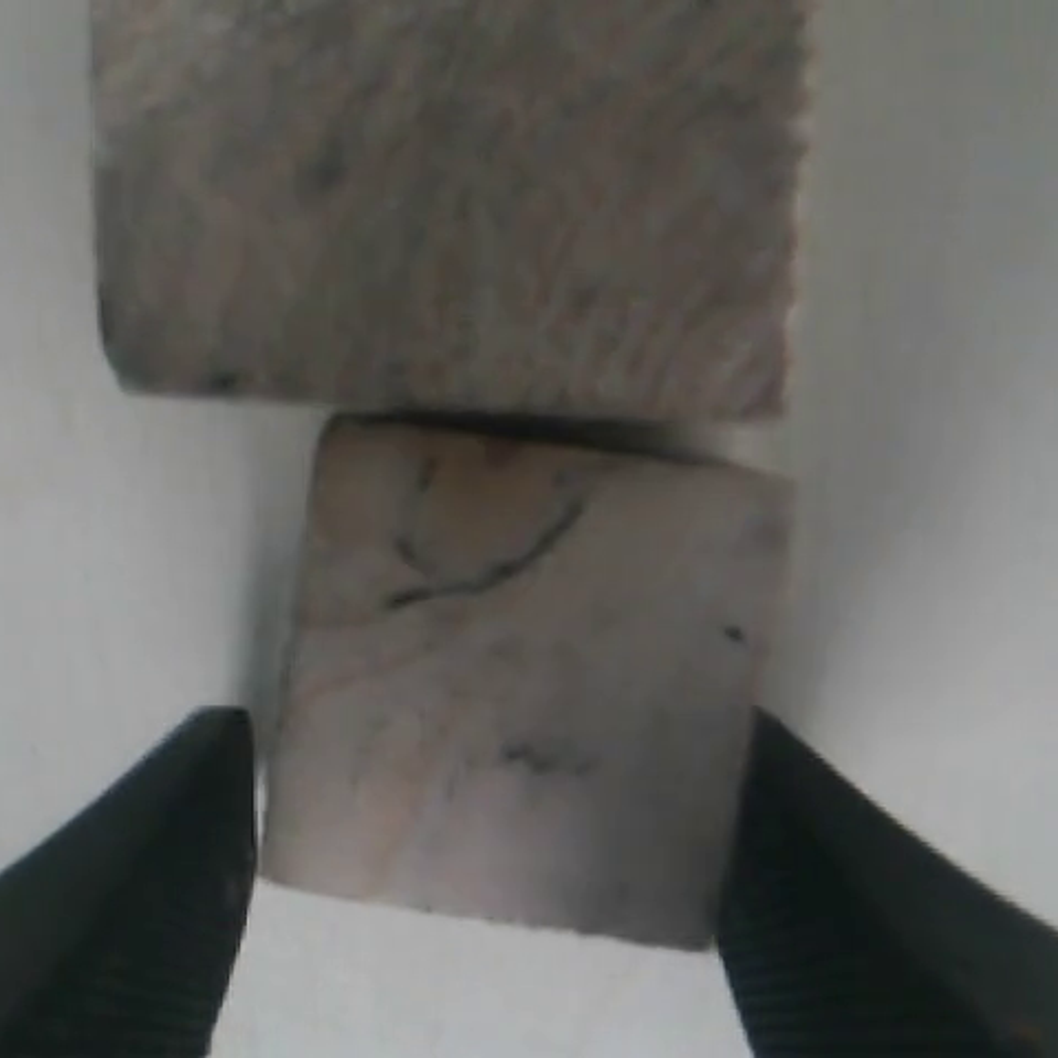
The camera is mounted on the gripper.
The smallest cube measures 0.036 m across.
